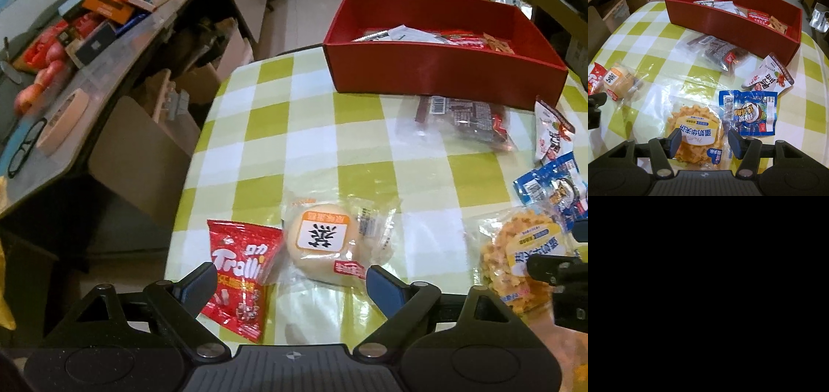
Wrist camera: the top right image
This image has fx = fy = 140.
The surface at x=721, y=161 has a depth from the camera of 18.1 cm.
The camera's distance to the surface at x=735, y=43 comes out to 25.4 cm.
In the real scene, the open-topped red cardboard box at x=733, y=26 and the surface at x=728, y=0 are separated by 20.6 cm, point to point.
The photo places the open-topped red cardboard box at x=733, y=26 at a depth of 22.1 cm.
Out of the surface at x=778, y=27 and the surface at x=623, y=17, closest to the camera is the surface at x=778, y=27.
